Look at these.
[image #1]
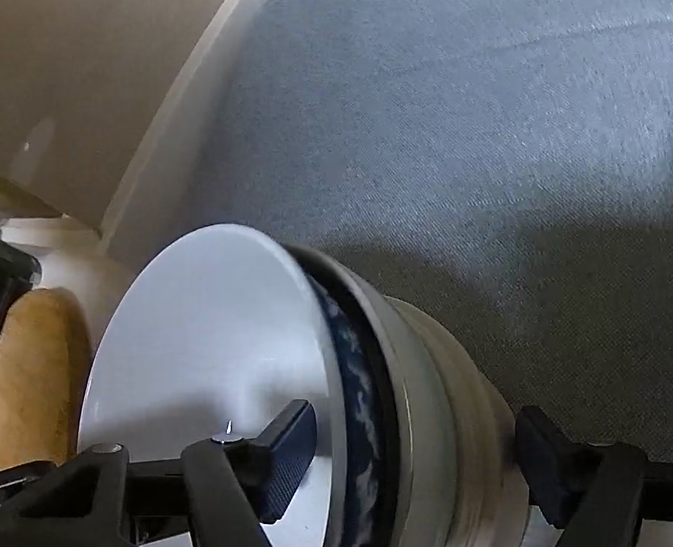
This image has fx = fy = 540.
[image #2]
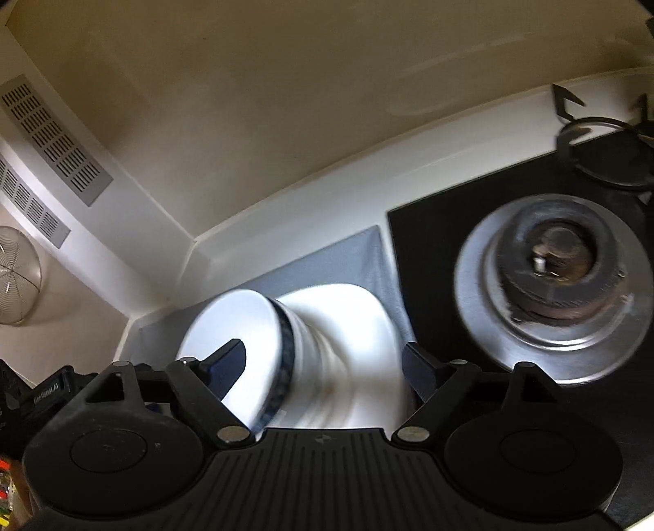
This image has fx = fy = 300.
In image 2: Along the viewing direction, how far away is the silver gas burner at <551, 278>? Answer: 0.207 meters
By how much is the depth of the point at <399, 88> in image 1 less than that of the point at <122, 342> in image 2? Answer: 0.245 meters
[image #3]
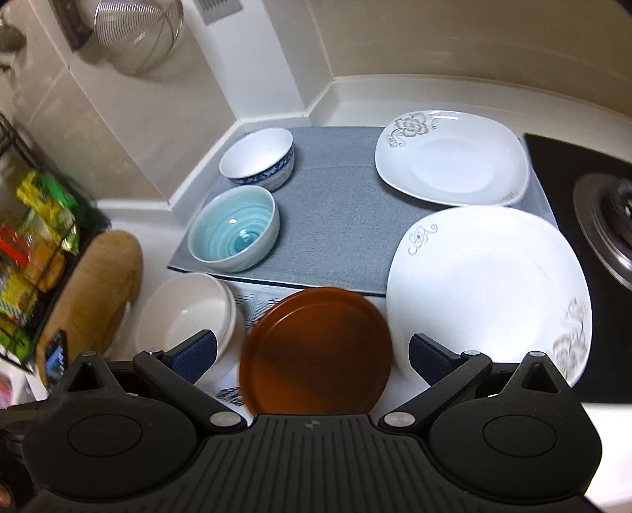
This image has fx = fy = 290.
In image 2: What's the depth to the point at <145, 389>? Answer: 0.080 meters
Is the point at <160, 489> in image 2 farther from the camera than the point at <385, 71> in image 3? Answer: No
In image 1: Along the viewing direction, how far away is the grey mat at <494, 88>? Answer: 0.249 meters
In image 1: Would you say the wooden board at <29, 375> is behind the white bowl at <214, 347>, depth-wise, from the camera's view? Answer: Yes
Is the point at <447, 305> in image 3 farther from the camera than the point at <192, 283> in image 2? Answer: No
